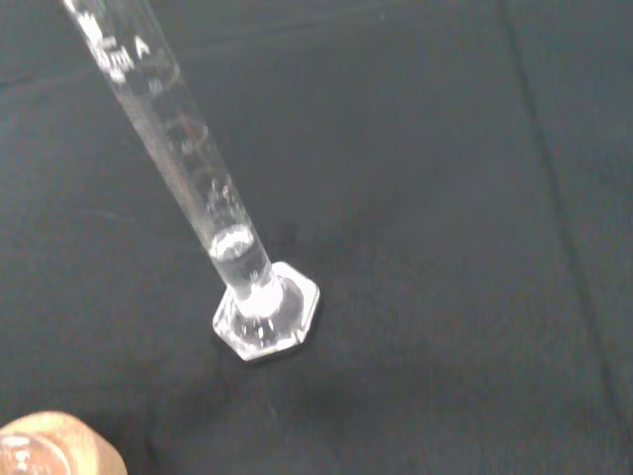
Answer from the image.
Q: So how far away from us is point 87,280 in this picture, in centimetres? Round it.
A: 39 cm
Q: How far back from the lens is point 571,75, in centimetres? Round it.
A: 41 cm
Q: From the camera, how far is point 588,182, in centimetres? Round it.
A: 35 cm
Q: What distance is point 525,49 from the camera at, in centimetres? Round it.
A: 44 cm
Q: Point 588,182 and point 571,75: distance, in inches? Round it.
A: 4 in
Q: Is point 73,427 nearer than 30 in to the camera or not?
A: yes
